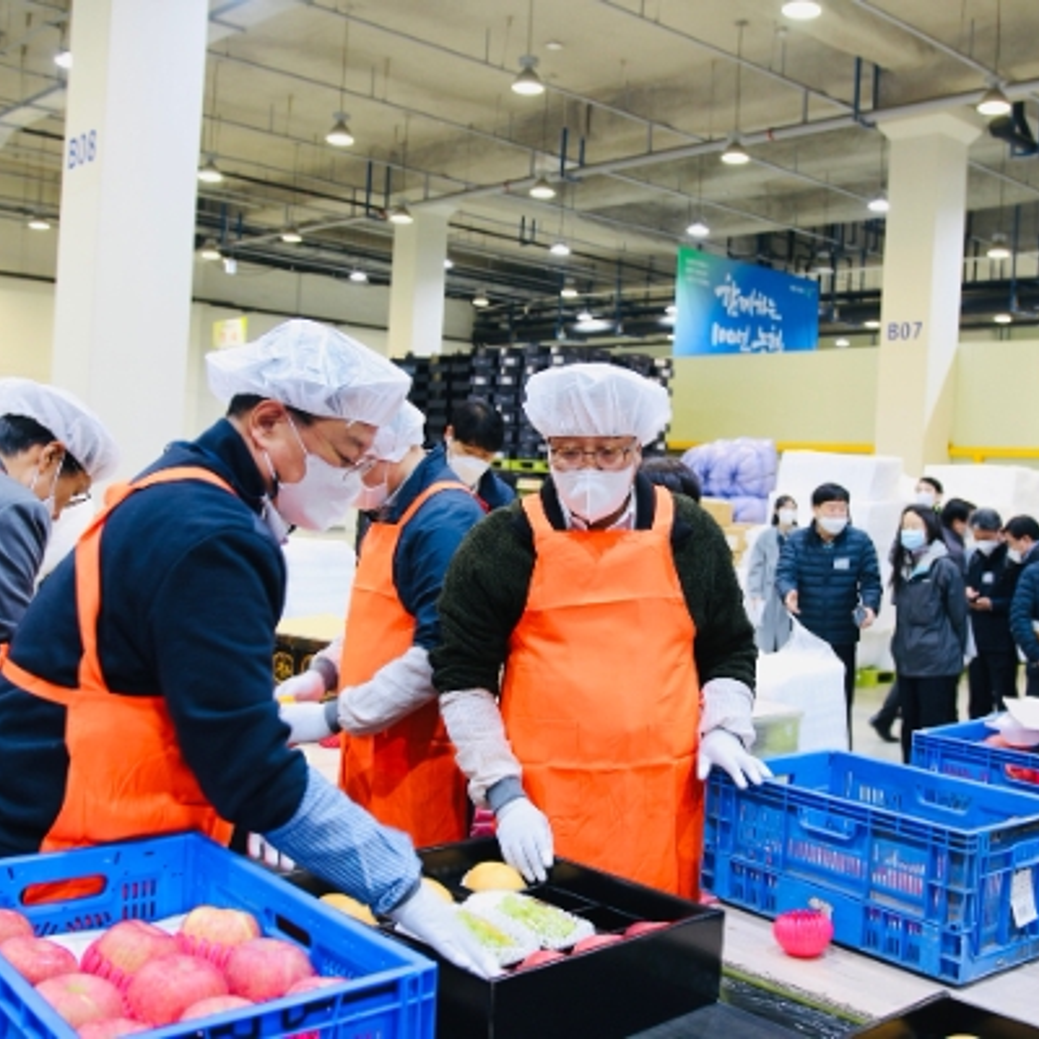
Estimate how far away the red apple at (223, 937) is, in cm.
131.9
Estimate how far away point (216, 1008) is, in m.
1.136
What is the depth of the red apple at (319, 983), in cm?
119.6
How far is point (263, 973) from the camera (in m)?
1.222
